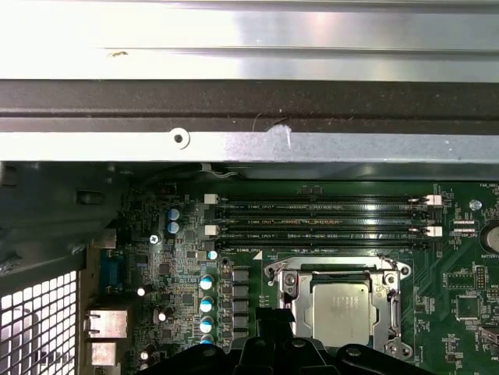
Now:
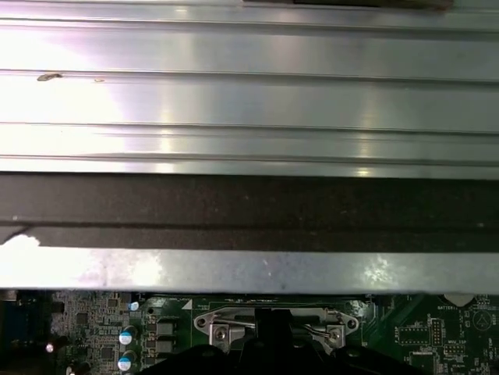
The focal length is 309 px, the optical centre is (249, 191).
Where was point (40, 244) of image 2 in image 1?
[291, 131]
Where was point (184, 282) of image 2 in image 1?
[392, 156]
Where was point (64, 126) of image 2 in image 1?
hidden
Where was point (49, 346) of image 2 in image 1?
[140, 290]
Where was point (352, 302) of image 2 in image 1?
[404, 251]
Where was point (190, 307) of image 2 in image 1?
[260, 257]
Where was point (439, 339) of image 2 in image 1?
[482, 284]
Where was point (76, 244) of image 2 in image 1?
[317, 130]
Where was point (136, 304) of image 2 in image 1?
[213, 253]
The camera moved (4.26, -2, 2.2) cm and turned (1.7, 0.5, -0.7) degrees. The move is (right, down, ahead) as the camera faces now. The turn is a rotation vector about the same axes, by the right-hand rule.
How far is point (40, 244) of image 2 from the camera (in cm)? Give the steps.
In image 1: (291, 131)
Lens distortion: small
With the camera's turn undone = (291, 131) rotated by (-1.7, -0.5, 0.7) degrees = (289, 141)
Parallax in x = 289 - 40 = 249 px
Pixels from centre = 289 - 249 = 40 px
Depth = (focal length * move right - pixels from centre * move ahead) / parallax = (309 * 4.26 - 40 * 2.2) / 249 = (1316.34 - 88) / 249 = 1228.34 / 249 = 4.9 cm
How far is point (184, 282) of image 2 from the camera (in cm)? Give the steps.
In image 1: (392, 156)
Lens distortion: small
With the camera's turn undone = (392, 156) rotated by (-1.7, -0.5, 0.7) degrees = (389, 167)
Parallax in x = 389 - 184 = 205 px
Pixels from centre = 389 - 249 = 140 px
Depth = (focal length * move right - pixels from centre * move ahead) / parallax = (309 * 4.26 - 140 * 2.2) / 205 = (1316.34 - 308) / 205 = 1008.34 / 205 = 4.9 cm
